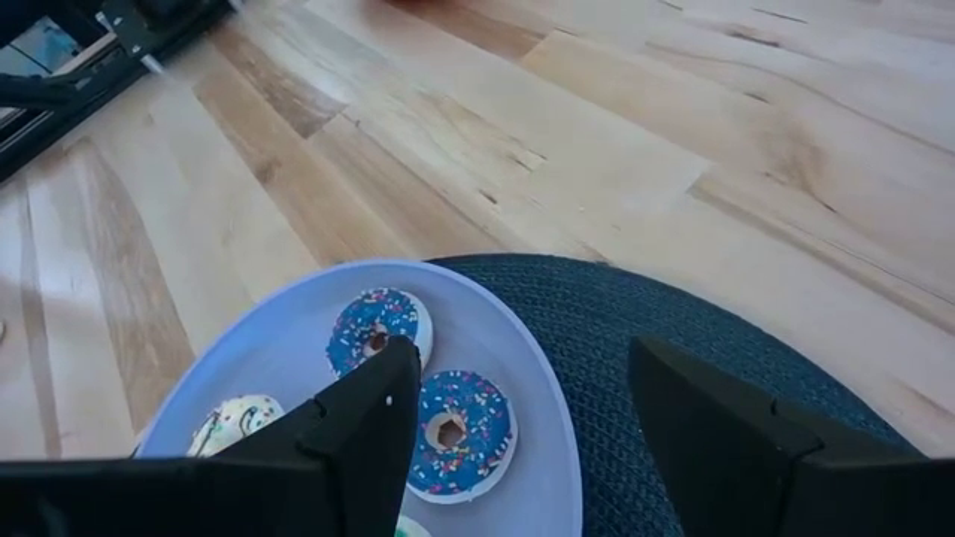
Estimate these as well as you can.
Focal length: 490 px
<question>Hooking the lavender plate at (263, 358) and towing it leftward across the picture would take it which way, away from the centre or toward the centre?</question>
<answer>away from the centre</answer>
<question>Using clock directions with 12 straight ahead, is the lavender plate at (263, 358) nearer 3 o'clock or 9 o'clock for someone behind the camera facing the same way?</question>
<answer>9 o'clock</answer>
